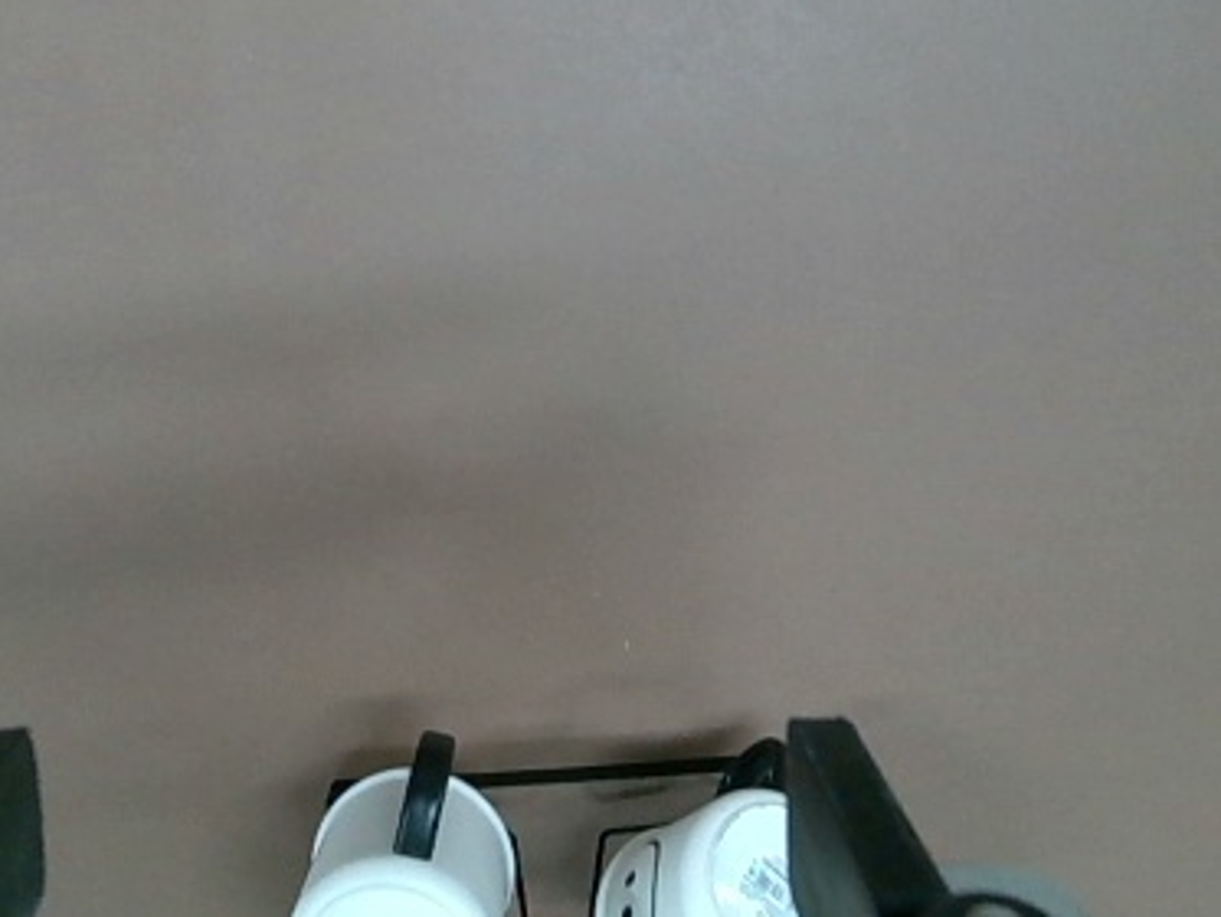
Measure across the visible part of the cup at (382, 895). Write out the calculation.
True span ≈ 8.4 cm
Opposite edges: (305, 883), (505, 916)
Apparent span = √((505 - 305)² + (916 - 883)²) = 203 px
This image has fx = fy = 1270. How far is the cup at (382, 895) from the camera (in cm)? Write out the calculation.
Depth = focal length × true span / apparent span = 1270 × 8.4 / 203 = 52.6 cm
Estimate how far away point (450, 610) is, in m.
0.640
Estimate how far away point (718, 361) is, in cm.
62.0
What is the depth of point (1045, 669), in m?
0.632
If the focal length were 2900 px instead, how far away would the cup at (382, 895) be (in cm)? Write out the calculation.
Depth = focal length × true span / apparent span = 2900 × 8.4 / 203 = 120.0 cm
